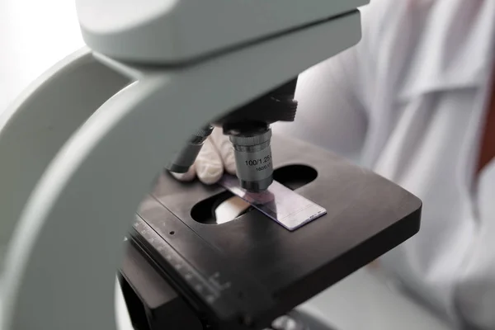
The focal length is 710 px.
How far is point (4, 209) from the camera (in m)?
0.380
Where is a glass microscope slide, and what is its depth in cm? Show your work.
Location: (277, 203)
Edge pixels: (219, 181), (318, 217)
Size in pixels = √((318 - 219)² + (217 - 181)²) = 105 px
Real size ≈ 6.1 cm
Distance = focal length × real size / size in pixels = 710 × 6.1 / 105 = 41.2 cm
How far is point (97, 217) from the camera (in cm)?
29.0
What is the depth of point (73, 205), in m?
0.286
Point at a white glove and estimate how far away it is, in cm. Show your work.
Location: (211, 160)
Edge pixels: (190, 180), (229, 141)
Size in pixels = √((229 - 190)² + (180 - 141)²) = 55 px
Real size ≈ 3.5 cm
Distance = focal length × real size / size in pixels = 710 × 3.5 / 55 = 45.2 cm
